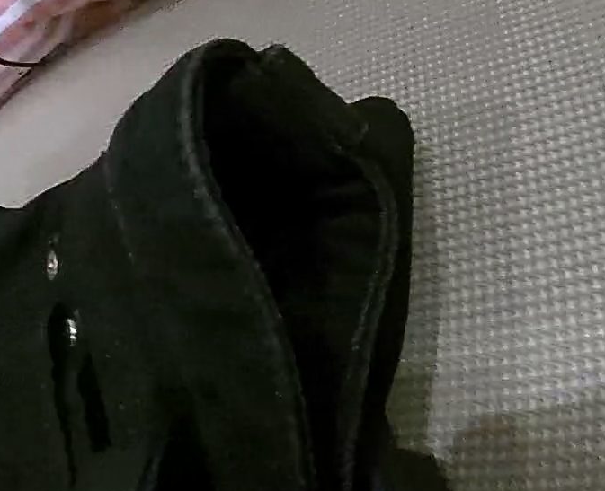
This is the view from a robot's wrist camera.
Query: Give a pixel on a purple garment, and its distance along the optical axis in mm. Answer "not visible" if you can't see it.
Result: not visible
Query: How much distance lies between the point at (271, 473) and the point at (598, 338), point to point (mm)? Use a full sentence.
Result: distance from the point at (271, 473) to the point at (598, 338) is roughly 70 mm
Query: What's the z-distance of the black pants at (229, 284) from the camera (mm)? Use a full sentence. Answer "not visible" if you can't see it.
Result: The photo places the black pants at (229, 284) at a depth of 86 mm.
